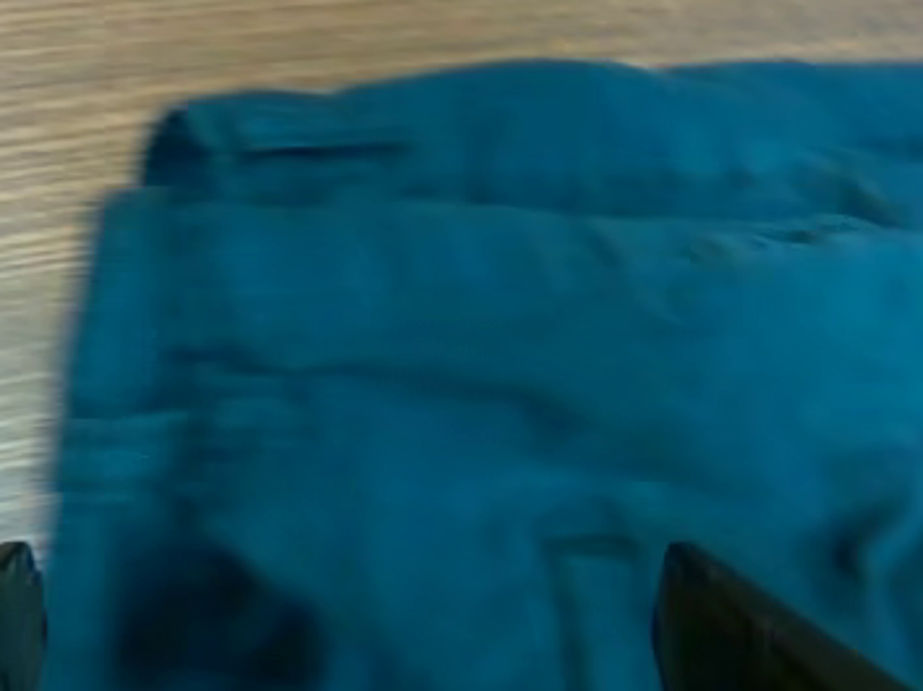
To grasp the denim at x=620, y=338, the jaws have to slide right.
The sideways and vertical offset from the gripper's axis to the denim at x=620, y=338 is 6.7 centimeters to the right and 3.4 centimeters down.
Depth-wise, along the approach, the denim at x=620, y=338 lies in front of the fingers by 11.5 centimeters.
